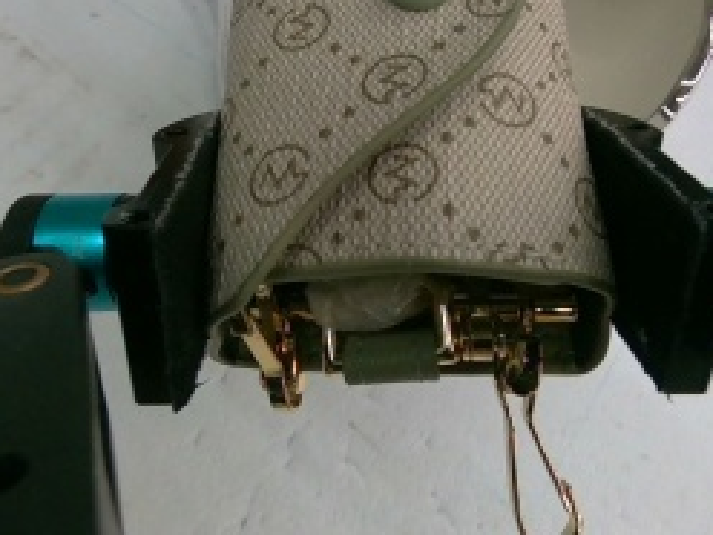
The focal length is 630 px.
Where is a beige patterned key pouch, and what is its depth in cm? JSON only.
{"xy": [406, 174], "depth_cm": 8.8}
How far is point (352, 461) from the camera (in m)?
0.20
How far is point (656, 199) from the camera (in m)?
0.08
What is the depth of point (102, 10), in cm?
23.6
